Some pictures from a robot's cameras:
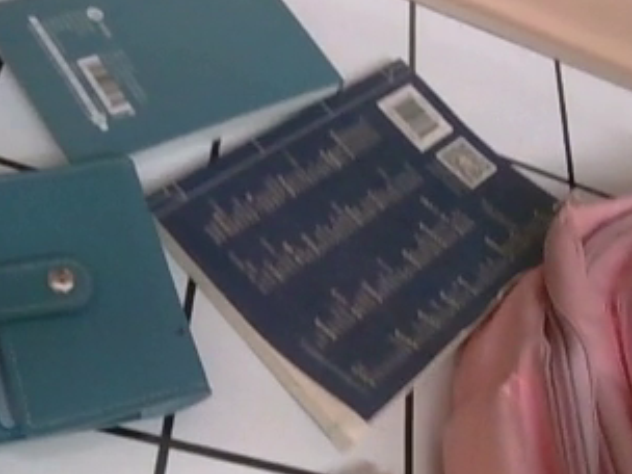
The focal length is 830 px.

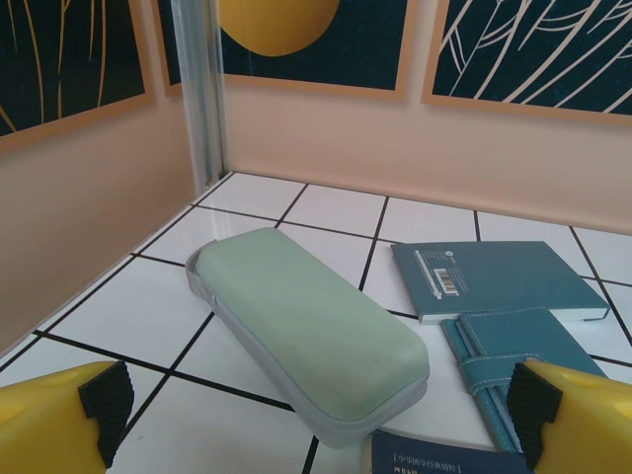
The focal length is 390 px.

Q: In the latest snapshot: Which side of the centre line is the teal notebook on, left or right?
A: Right
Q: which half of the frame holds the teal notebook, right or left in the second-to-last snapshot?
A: Left
